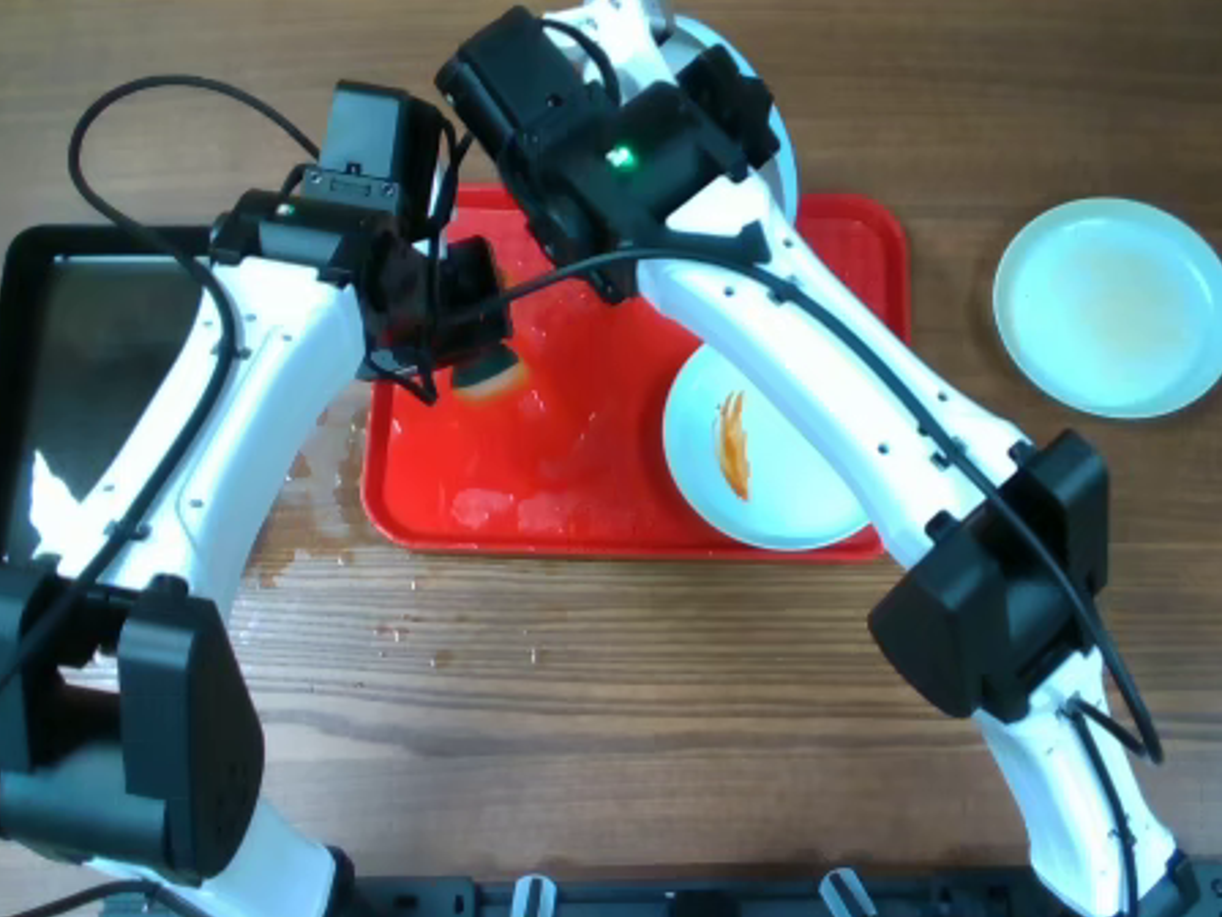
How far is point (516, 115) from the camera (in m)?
0.59
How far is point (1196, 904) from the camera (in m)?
0.70
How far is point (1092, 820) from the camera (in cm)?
62.2
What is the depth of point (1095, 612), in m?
0.56
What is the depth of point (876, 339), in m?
0.51
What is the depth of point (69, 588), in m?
0.44
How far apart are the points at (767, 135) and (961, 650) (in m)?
0.30
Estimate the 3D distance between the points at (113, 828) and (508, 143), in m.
0.35
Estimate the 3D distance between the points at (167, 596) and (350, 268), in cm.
18.3
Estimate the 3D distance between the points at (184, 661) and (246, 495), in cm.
9.1
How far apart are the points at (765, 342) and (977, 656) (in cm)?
15.5
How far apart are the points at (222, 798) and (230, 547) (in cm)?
9.4
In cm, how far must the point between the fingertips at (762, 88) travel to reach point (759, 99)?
2.0
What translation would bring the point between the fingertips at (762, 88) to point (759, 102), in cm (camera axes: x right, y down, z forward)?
-0.3, 1.4, -1.9
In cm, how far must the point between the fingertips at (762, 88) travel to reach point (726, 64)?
10.5
